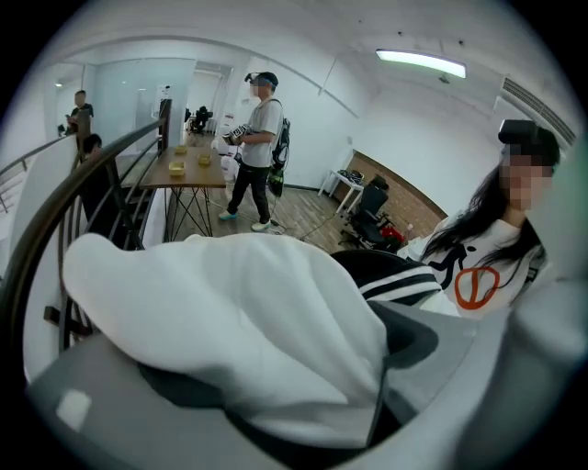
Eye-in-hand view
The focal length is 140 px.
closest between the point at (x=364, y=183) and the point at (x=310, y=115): the point at (x=310, y=115)
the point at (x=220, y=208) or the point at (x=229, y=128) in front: the point at (x=220, y=208)
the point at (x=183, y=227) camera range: 1.3 metres
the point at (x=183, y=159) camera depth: 1.0 metres
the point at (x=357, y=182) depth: 2.6 metres
